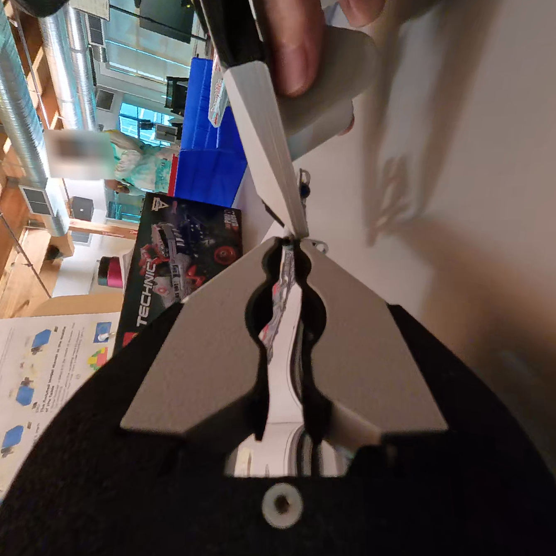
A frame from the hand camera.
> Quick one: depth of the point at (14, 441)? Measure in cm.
About 45.1 centimetres.
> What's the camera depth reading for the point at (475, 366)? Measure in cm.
Estimated at 10.8 centimetres.
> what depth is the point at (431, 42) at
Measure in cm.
Close to 14.8 centimetres.
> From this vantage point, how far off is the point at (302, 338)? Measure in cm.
About 22.9 centimetres from the camera.
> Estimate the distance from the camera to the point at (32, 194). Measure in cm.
Roughly 502.9 centimetres from the viewpoint.
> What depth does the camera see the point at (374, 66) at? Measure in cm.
About 12.4 centimetres from the camera.
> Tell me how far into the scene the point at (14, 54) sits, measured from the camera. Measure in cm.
358.1 centimetres, roughly.
